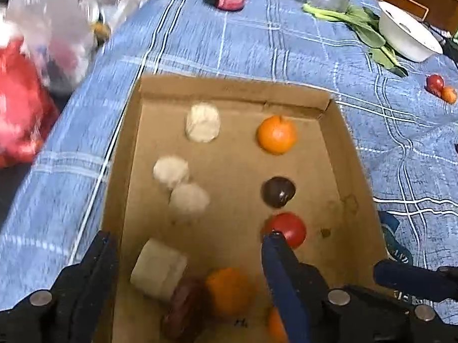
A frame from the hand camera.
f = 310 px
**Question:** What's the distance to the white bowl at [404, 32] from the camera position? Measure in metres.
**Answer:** 0.391 metres

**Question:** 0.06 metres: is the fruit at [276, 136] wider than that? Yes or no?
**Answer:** No

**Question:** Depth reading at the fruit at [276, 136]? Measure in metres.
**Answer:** 0.270 metres

